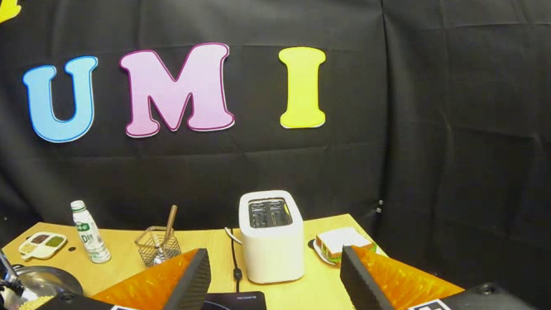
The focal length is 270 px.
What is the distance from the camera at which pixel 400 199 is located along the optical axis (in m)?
1.070

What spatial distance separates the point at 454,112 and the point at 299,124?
58.6 centimetres

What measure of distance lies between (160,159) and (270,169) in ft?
1.304

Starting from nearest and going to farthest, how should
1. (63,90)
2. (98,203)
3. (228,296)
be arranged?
(228,296) → (63,90) → (98,203)

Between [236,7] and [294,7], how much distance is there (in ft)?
0.752

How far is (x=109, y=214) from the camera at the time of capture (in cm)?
83.8

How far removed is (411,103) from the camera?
3.201 feet

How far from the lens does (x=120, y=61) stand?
0.746 meters

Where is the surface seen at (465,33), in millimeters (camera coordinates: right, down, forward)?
(674, -464, 659)

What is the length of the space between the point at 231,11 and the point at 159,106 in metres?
0.461

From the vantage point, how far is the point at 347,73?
0.976m

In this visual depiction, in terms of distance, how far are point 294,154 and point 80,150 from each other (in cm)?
80.0

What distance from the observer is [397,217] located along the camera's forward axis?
108.9 cm

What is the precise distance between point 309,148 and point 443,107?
1.797ft

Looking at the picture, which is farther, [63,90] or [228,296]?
[63,90]

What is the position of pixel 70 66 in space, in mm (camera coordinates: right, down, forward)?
(-731, -338, 685)

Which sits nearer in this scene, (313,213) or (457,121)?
(457,121)

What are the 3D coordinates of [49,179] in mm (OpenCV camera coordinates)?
(-872, 134, 747)

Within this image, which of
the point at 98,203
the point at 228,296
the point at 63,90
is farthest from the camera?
the point at 98,203

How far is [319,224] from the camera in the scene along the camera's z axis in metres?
0.787

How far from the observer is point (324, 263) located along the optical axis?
22.77 inches

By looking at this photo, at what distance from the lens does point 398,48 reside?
96.6 cm

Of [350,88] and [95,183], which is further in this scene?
[350,88]
